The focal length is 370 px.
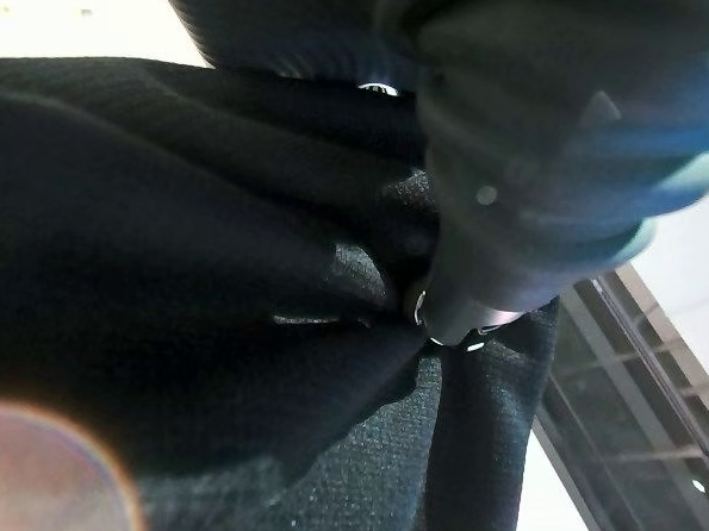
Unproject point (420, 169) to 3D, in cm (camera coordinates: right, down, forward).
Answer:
(1.6, -2.3, 8.9)

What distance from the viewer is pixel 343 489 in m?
0.076

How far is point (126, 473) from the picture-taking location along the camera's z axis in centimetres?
6.7

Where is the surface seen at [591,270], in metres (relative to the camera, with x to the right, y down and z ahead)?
(0.043, 0.001, 0.067)

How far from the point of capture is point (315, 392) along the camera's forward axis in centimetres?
7.7

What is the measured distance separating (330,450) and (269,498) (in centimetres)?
1.5

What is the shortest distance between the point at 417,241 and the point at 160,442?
69mm

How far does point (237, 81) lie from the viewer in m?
0.084

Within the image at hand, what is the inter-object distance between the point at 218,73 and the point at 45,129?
0.035 m

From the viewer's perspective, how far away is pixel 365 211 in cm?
8.9

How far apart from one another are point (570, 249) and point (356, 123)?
52mm

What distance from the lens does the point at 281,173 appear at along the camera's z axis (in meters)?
0.085

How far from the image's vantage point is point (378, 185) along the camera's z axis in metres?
0.088

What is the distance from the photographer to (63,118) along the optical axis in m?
0.076

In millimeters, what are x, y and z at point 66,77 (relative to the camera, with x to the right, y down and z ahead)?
(-59, -38, 79)

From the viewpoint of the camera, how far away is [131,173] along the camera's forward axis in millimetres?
83

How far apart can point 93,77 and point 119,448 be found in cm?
7.5
